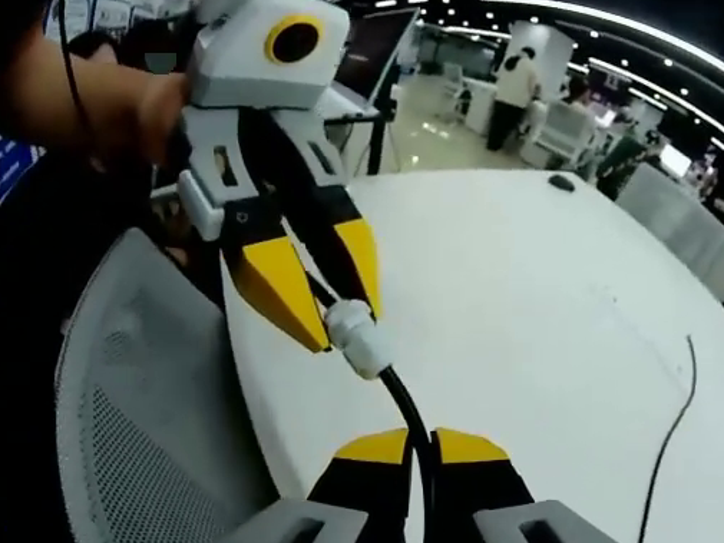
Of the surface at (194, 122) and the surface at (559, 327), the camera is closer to the surface at (194, 122).
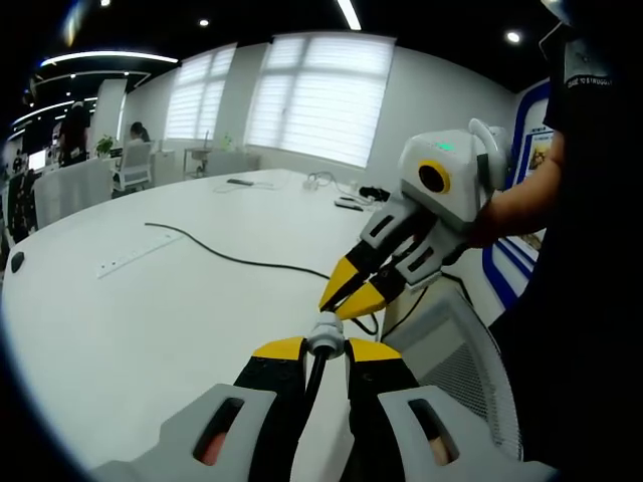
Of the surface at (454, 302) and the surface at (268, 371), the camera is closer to the surface at (268, 371).
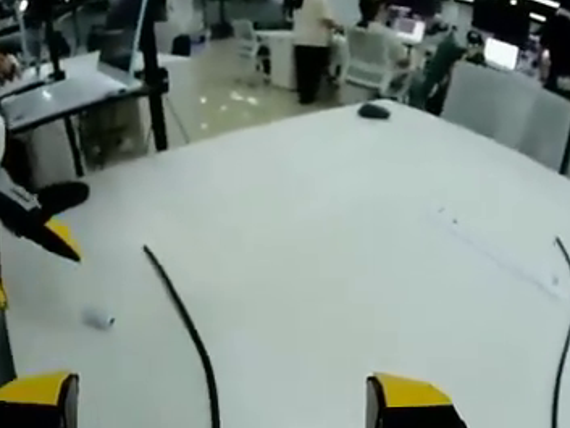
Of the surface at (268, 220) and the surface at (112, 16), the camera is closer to the surface at (268, 220).
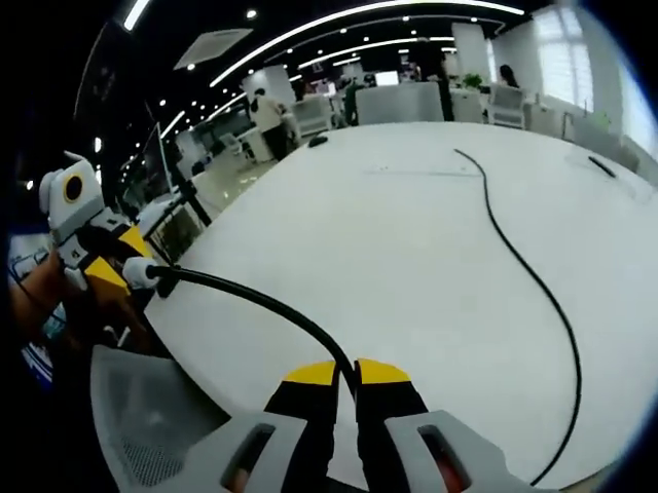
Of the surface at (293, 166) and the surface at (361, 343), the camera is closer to the surface at (361, 343).
